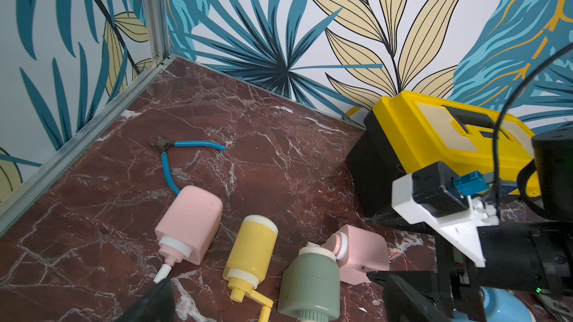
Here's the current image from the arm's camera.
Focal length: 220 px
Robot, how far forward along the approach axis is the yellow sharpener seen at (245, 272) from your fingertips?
9.3 cm
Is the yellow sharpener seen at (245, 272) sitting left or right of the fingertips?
left
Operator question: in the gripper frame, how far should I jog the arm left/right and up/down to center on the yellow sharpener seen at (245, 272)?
left: 3.7 cm, down: 11.2 cm
